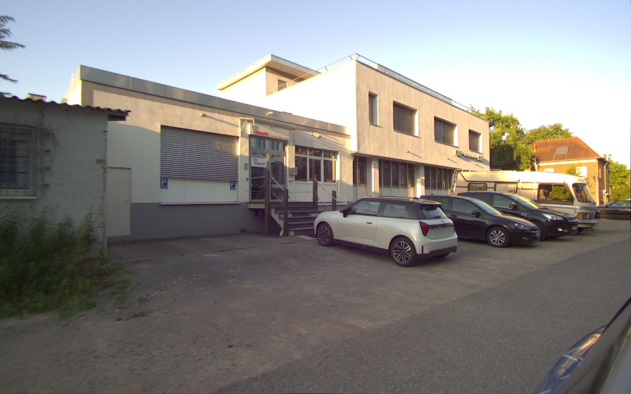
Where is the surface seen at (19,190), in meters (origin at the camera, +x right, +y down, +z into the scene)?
(-5.18, -0.05, 5.79)

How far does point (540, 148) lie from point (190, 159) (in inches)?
1842

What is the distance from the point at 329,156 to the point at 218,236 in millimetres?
9195

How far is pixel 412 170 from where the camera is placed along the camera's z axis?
23.2 m

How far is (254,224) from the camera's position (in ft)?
43.3

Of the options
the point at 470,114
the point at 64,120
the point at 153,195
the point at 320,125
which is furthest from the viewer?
the point at 470,114

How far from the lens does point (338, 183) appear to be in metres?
16.8

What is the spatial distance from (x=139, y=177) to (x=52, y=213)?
445 cm

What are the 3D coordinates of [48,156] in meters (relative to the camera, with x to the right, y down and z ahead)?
(-4.82, -0.65, 5.98)

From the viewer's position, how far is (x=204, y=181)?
39.4 feet

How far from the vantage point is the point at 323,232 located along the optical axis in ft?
29.9

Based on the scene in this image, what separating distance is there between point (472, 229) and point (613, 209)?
64.8 ft

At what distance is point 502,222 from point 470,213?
97 centimetres

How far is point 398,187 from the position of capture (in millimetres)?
21443

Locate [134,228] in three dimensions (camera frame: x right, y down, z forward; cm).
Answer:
(-551, 106, 1017)

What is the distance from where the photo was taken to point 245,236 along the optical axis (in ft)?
36.1

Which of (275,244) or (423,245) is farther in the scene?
(275,244)

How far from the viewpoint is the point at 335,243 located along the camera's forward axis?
30.0 ft

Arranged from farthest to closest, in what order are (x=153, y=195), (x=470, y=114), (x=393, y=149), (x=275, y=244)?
1. (x=470, y=114)
2. (x=393, y=149)
3. (x=153, y=195)
4. (x=275, y=244)

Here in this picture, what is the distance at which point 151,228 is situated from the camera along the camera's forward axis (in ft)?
34.5

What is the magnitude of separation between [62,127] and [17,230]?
6.36 feet

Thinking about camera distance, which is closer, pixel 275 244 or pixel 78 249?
pixel 78 249
